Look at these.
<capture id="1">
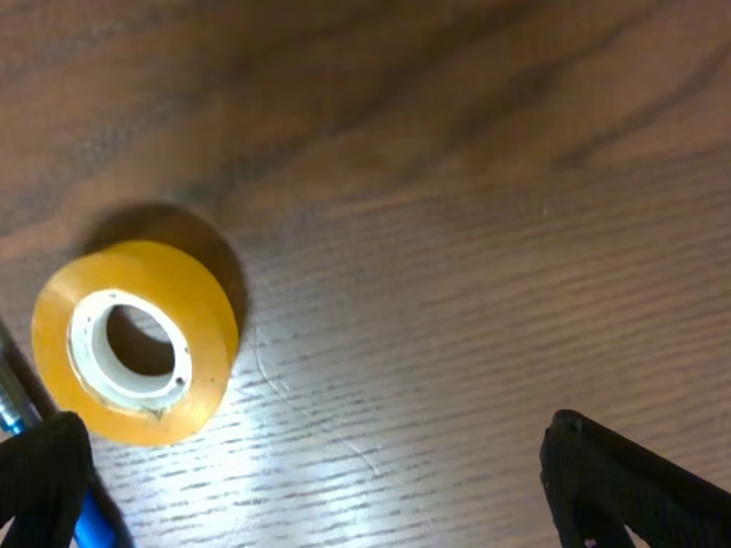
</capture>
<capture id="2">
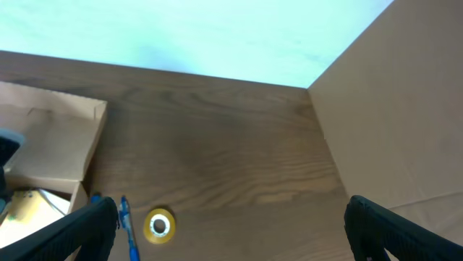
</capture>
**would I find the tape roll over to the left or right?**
Left

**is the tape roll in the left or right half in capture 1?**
Left

